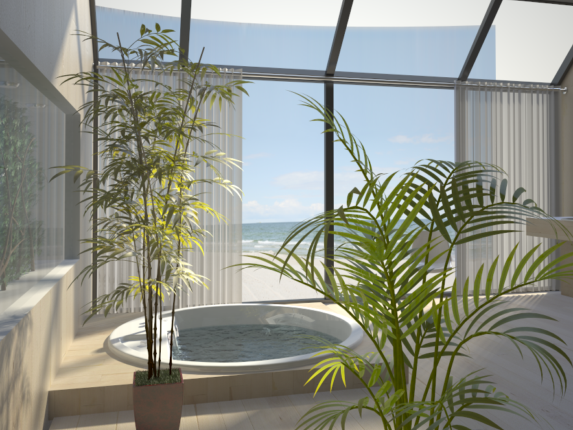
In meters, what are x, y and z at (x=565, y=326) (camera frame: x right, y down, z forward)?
(2.14, 0.85, 4.42)

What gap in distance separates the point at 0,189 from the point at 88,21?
273 centimetres

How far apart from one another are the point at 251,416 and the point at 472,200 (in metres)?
3.57

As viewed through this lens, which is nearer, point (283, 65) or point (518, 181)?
point (518, 181)

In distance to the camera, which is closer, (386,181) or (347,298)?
(386,181)

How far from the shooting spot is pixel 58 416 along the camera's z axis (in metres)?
2.77

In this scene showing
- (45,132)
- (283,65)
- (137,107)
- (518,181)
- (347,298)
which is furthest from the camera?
(283,65)

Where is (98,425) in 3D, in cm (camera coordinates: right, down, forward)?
(-84, 94, 267)

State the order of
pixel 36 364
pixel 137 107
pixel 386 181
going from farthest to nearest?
pixel 36 364 > pixel 137 107 > pixel 386 181

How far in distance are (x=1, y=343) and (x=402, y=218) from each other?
1455cm

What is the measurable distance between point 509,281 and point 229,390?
3.67 m

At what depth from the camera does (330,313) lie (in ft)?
13.8

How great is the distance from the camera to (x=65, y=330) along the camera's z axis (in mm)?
3298

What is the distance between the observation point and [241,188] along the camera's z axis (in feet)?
16.3

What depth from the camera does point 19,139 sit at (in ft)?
7.42

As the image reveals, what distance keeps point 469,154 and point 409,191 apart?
4120 millimetres

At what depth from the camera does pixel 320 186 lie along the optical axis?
51.7 ft

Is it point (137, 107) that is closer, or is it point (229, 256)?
point (137, 107)

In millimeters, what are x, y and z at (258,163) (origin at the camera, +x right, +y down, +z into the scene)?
(-746, -1410, 15527)

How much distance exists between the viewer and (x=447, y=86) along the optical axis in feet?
18.1

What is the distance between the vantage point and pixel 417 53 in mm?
15562

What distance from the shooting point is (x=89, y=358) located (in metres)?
3.25

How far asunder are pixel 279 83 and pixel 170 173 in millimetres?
13579
